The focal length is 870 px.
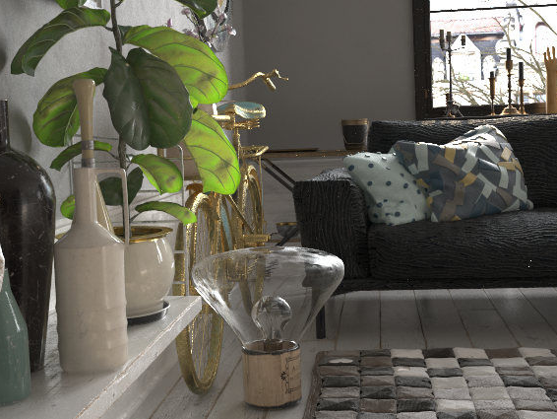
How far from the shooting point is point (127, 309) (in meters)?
1.75

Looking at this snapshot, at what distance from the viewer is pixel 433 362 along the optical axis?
279 cm

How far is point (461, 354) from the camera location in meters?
2.84

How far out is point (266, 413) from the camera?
2.41 metres

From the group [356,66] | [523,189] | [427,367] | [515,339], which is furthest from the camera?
[356,66]

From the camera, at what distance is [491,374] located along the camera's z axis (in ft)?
8.56

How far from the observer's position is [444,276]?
3.10 metres

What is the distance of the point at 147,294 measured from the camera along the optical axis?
5.76 ft

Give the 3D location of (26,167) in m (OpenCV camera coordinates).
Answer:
(-0.41, -0.07, 1.40)

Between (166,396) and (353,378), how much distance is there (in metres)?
0.56

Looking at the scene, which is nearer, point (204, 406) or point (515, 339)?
point (204, 406)

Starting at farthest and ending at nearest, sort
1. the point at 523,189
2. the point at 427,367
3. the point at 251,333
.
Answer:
the point at 523,189 → the point at 427,367 → the point at 251,333

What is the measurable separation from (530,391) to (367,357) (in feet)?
1.88

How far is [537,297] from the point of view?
150 inches

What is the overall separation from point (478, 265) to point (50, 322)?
1705mm

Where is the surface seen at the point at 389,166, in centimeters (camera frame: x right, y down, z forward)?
(42, -17, 333)

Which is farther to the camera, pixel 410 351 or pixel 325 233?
pixel 325 233

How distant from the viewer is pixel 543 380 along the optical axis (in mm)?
2541

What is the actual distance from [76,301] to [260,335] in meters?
1.03

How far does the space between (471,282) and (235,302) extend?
1130mm

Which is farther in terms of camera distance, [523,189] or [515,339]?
[523,189]

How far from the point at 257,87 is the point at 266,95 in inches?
2.6

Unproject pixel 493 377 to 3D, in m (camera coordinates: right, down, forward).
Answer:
(0.63, 0.49, 2.57)
